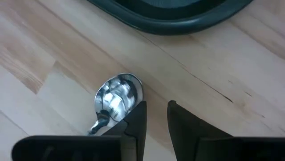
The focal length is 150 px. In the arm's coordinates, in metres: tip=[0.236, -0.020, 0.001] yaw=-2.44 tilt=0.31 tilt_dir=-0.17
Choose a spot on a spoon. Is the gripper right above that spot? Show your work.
Spoon: at (116, 100)
Going straight down, the gripper lands at: (159, 100)
Offset right in the picture ≈ -0.032 m
Offset up in the picture ≈ 0.002 m
Picture right, in the arm's axes = (cos(yaw), sin(yaw)) = (cos(-2.44), sin(-2.44)) = (-0.764, -0.645)
Picture up, in the arm's axes = (-sin(yaw), cos(yaw)) = (0.645, -0.764)
Move = offset right × picture right + offset up × picture up = -0.032 × (-0.764, -0.645) + 0.002 × (0.645, -0.764) = (0.026, 0.019) m
Goal = tip + move = (0.236, -0.020) + (0.026, 0.019) = (0.262, -0.001) m
Distance to move = √(0.026² + 0.019²) = 0.032 m
Lined up (within 0.02 m)? 0.032 ≥ 0.02, so no
